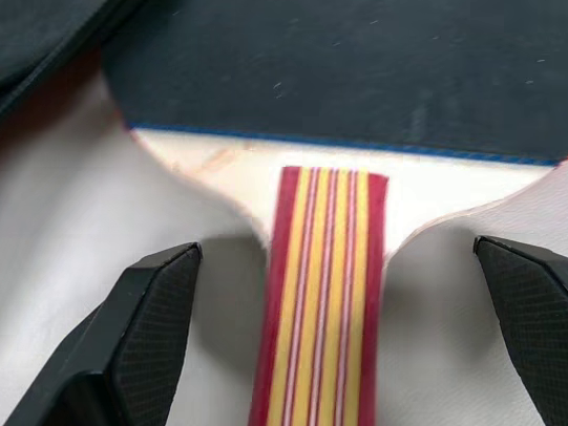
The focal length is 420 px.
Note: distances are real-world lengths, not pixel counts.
What distance is there between the spot at pixel (478, 41) and the spot at pixel (282, 116)?
roughly 59 millimetres
What depth would a depth sensor at the camera report for the spot at pixel (390, 40)?
Looks like 111 millimetres.
What's the spatial distance between the spot at pixel (182, 262) and the spot at pixel (174, 43)?
Just about 64 millimetres.
How far is the spot at pixel (478, 41) from where the picture was taken?
Close to 111 millimetres.
Distance between the spot at pixel (390, 40) and the spot at pixel (257, 199) please
Looks like 59 millimetres.
Check: the spot at pixel (182, 262) nearer than 200 millimetres to camera? Return a boolean.
True
What's the camera's distance to the spot at pixel (193, 369)?
Depth: 95 millimetres.
